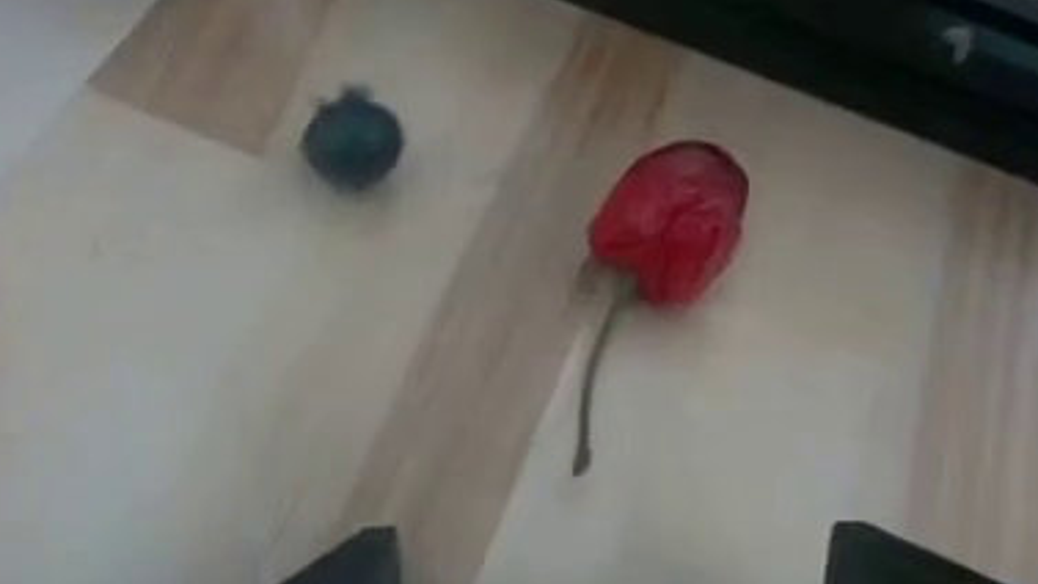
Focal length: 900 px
<question>depth of the dark berry
Answer in millimeters.</question>
<answer>130mm</answer>
<question>From this photo, how wide is the dark berry? Answer in millimeters.</question>
<answer>14mm</answer>
<question>How much distance separates the camera from the stem? Answer in millimeters.</question>
<answer>130mm</answer>
<question>Measure the straight-line distance from the dark berry located at (356,141) to the stem located at (604,367). Answer in millimeters.</question>
<answer>49mm</answer>
